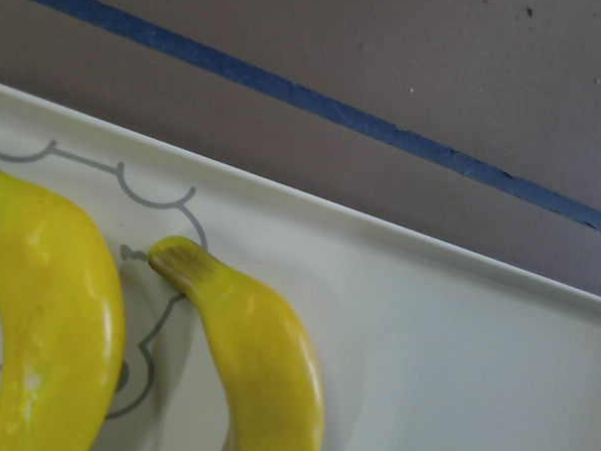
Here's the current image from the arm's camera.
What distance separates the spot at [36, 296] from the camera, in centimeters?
about 14.8 centimeters
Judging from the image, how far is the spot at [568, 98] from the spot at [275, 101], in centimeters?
about 15.6 centimeters
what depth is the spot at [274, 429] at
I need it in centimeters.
about 16.5 centimeters
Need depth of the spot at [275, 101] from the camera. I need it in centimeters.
about 20.4 centimeters
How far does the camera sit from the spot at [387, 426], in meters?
about 0.213 meters
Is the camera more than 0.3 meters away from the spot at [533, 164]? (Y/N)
N
